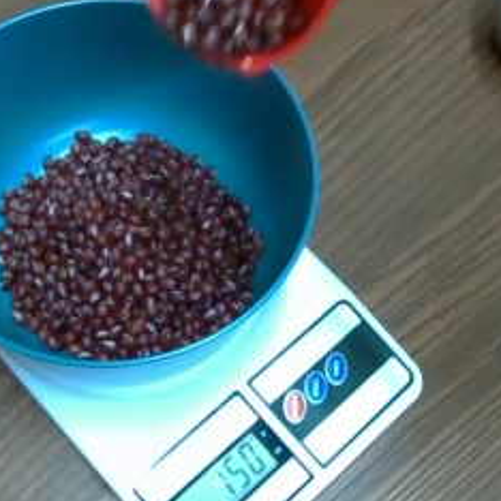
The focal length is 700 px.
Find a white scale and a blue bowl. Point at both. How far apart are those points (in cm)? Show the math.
White scale: at (217, 437), depth ≈ 32.8 cm
Blue bowl: at (73, 71), depth ≈ 32.5 cm
Offset across the image ≈ 18.5 cm
Depth offset = 32.8 - 32.5 = 0.3 cm
Distance = √(offset across the image² + depth offset²) = √(18.5² + 0.3²) = 18.5 cm
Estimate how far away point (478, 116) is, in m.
0.424
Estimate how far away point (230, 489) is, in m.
0.325
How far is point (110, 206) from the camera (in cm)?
32.4
